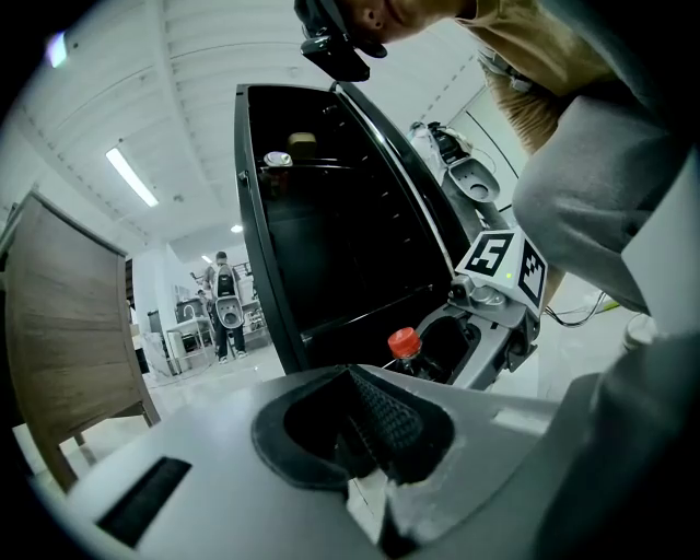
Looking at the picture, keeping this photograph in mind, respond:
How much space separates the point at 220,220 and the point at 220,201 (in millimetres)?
610

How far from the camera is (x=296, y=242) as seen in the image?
50.4cm

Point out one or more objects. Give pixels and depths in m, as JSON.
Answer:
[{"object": "bottle cap", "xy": [404, 342], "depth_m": 0.151}, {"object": "open fridge", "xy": [329, 242], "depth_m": 0.539}]

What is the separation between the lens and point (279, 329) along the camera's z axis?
7.72 inches

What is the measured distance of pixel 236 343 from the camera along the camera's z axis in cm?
201.8

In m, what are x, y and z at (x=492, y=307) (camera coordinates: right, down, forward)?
(0.142, 0.029, 0.134)

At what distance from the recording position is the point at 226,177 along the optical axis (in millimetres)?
2318

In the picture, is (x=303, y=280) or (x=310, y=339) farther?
(x=303, y=280)

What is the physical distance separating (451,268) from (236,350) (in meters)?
2.658

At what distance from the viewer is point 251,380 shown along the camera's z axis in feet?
3.143

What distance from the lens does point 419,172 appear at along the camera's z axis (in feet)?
1.082

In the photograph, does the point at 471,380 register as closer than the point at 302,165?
Yes

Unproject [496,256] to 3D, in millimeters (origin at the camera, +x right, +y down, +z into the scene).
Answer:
(155, -24, 142)

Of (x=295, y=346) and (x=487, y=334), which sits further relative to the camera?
(x=295, y=346)

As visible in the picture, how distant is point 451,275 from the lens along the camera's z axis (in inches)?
12.89

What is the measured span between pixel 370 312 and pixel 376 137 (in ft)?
1.537

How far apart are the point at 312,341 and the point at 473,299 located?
0.223 metres

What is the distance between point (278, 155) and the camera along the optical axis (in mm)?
299
